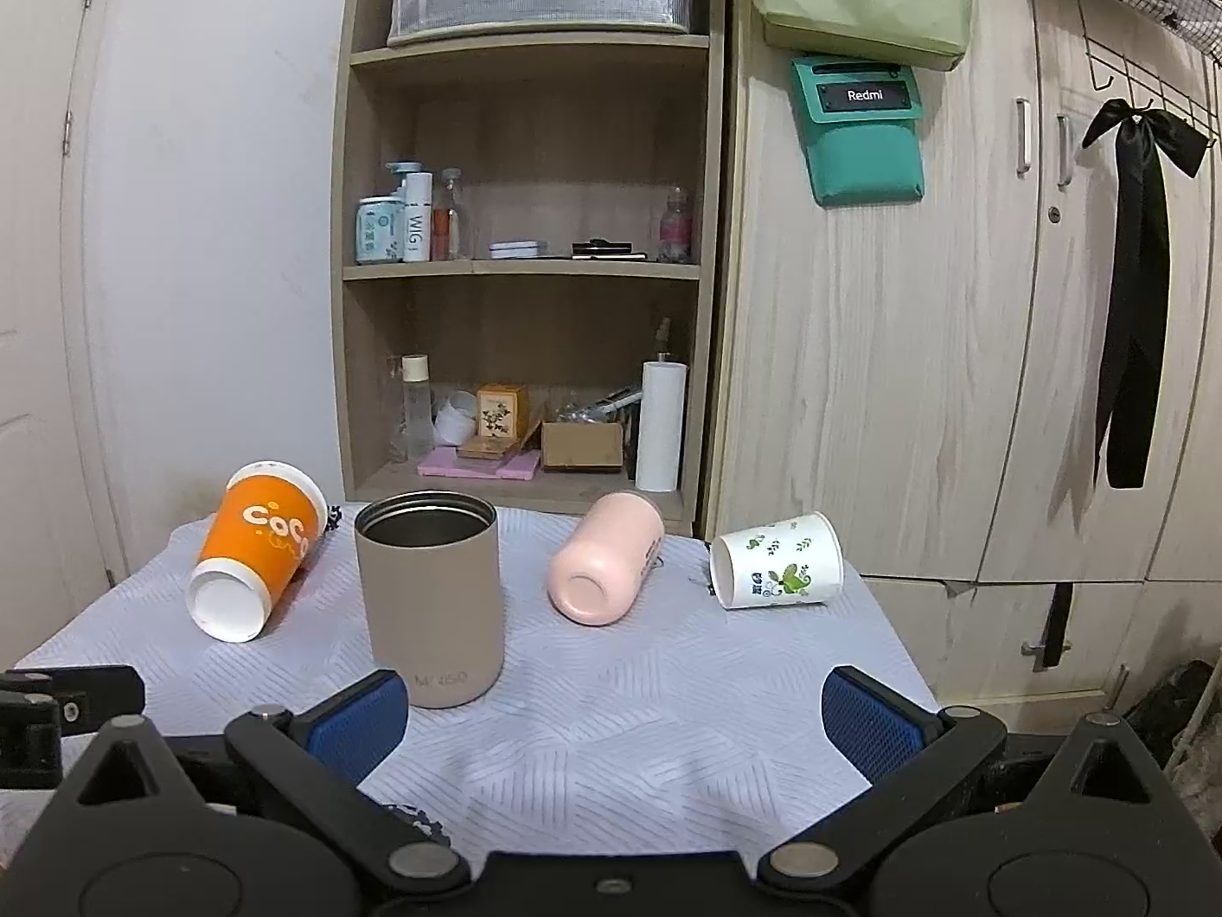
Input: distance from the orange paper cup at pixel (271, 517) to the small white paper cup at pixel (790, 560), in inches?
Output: Close to 14 inches.
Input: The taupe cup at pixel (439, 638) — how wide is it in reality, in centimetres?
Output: 7 centimetres
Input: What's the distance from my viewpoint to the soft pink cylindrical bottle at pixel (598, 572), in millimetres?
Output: That's 395 millimetres.
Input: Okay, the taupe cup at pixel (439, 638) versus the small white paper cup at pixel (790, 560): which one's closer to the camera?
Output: That would be the taupe cup.
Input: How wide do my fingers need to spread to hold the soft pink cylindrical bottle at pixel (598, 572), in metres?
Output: About 0.06 metres.
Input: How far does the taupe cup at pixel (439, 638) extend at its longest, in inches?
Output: Approximately 5 inches.
